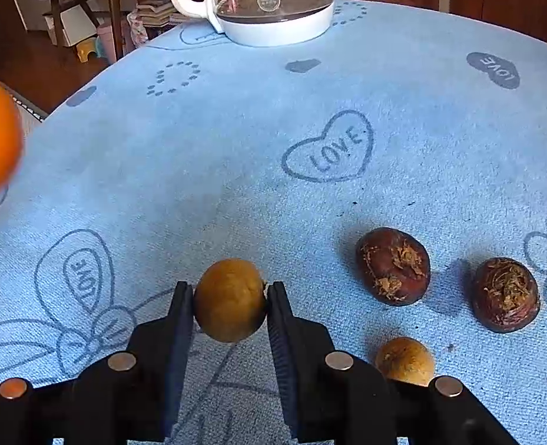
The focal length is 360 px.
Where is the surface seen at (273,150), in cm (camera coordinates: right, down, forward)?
(0.0, -5.1, 25.6)

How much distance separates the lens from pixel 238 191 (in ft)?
0.767

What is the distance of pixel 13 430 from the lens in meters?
0.048

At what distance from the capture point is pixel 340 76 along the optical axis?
31.0 cm

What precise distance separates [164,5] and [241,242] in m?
1.940

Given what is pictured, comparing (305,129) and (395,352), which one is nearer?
(395,352)

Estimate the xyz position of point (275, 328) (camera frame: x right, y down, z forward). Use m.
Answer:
(0.001, 0.030, 0.101)

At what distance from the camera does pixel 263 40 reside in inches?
14.27

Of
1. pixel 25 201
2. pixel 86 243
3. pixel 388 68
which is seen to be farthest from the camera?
pixel 388 68

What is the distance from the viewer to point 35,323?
0.176 metres

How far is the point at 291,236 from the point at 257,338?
64 mm

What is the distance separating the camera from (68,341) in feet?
0.554

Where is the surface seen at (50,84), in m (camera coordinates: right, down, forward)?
(-1.660, -1.040, 2.215)

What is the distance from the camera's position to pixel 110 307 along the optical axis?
186mm

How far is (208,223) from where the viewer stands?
219 millimetres

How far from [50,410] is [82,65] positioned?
2988 millimetres

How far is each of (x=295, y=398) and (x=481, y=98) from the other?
31.1 centimetres

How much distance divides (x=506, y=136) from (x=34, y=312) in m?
0.359

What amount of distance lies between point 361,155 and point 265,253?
0.100 metres

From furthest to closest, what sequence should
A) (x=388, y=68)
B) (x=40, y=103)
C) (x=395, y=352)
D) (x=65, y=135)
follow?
(x=40, y=103)
(x=388, y=68)
(x=65, y=135)
(x=395, y=352)

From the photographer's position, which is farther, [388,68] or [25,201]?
[388,68]

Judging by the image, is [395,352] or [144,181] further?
[144,181]

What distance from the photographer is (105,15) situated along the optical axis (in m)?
2.394
